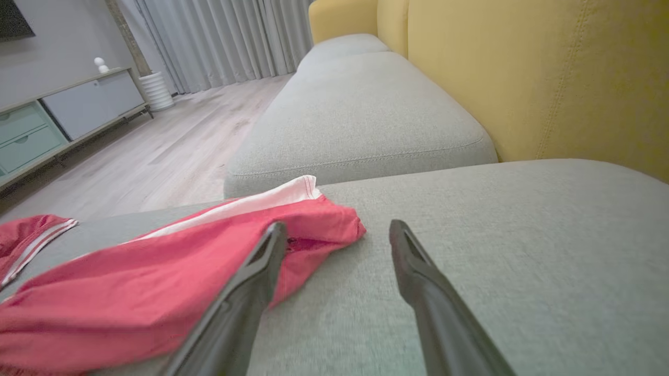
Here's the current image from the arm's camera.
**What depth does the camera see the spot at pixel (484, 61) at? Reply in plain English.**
I'd estimate 523 mm.

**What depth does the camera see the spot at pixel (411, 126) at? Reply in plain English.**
I'd estimate 497 mm.

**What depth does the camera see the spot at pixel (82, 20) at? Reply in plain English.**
I'd estimate 2173 mm.

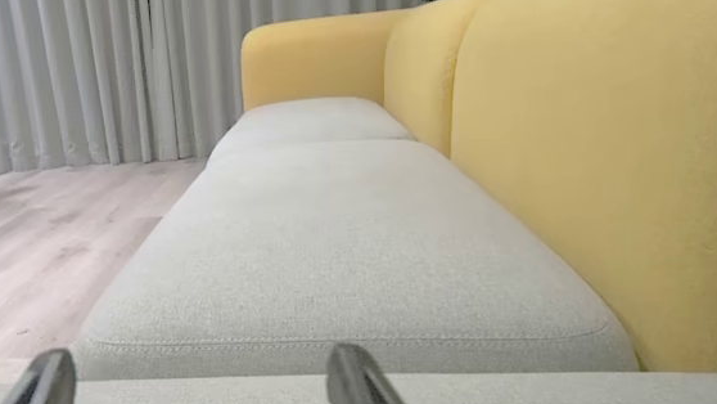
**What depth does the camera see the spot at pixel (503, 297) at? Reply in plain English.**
I'd estimate 656 mm.

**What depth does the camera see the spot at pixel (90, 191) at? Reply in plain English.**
I'd estimate 2882 mm.

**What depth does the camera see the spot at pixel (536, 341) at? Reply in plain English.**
I'd estimate 613 mm.

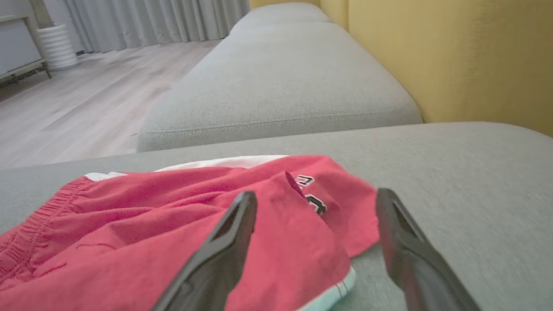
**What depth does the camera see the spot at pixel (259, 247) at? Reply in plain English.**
I'd estimate 174 mm.

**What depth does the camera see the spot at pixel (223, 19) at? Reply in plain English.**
I'd estimate 3392 mm.

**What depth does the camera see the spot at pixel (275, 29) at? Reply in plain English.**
I'd estimate 1181 mm.

